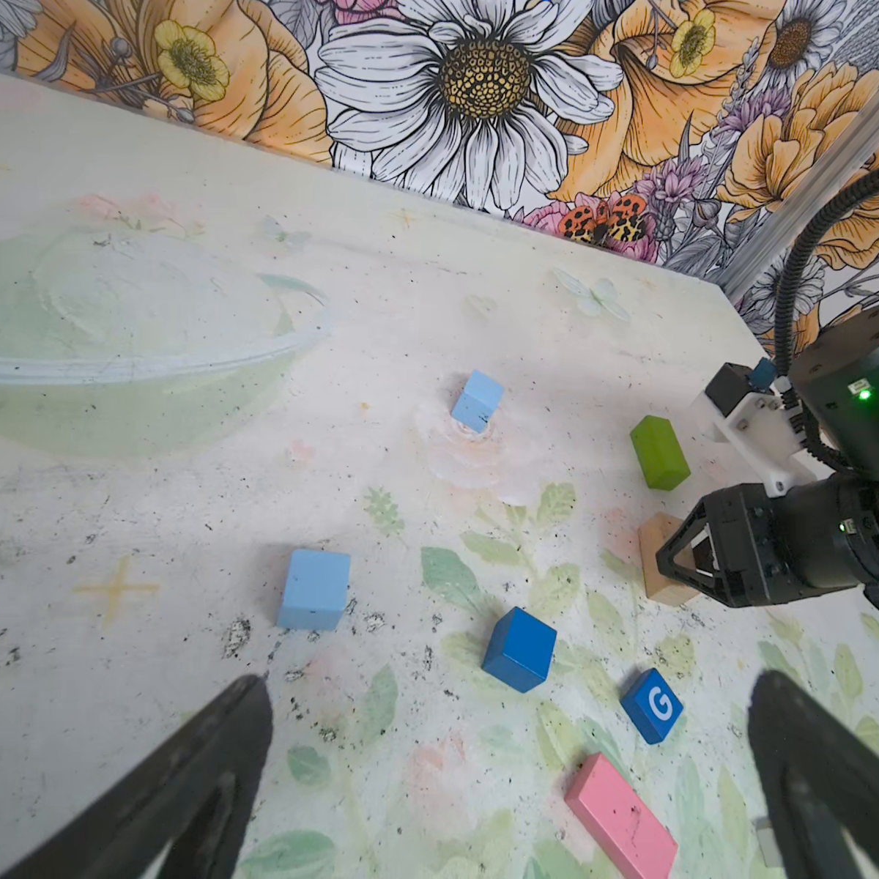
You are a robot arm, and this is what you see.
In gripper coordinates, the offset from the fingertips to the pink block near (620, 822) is 60 mm right, 214 mm down and 87 mm forward.
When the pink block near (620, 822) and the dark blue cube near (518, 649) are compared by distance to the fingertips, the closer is the dark blue cube.
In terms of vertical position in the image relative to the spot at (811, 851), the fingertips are further up.
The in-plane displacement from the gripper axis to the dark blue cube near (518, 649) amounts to 5 mm right and 148 mm down.
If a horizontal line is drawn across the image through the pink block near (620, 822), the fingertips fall above it.
